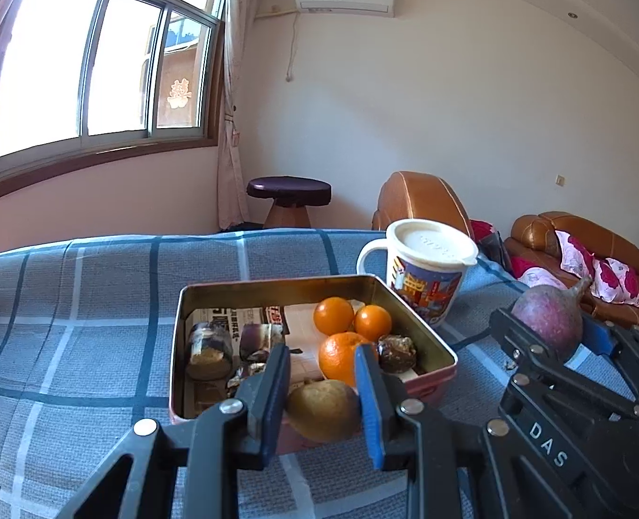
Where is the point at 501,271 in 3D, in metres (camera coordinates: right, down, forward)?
(0.243, 0.012, 0.331)

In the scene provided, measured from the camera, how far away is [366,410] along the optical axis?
0.085 meters

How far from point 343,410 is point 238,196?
239.2 centimetres

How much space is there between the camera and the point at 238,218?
239.8 centimetres

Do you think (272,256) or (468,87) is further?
(468,87)

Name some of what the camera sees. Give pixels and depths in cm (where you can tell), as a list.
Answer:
- dark stool (289,198): 190.6 cm
- small jar (209,351): 18.8 cm
- small brown-yellow fruit (324,410): 9.0 cm
- pink tin box (429,335): 22.2 cm
- blue checked cloth (71,297)

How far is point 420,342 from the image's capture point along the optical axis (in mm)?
234

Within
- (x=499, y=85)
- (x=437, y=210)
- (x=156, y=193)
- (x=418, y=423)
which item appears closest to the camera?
(x=418, y=423)

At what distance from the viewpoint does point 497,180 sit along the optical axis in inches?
81.29

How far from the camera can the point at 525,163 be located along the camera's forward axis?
1.948m

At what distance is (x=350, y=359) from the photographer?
0.203 metres

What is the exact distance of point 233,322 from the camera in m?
0.267

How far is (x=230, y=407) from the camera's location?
73 millimetres

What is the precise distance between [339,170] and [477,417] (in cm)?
231.1

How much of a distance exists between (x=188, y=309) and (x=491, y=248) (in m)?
1.480

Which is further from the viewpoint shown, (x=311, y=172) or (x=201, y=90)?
(x=311, y=172)

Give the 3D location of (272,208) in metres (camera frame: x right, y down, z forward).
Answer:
(-0.335, -0.366, 2.039)

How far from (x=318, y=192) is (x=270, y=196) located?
323 mm
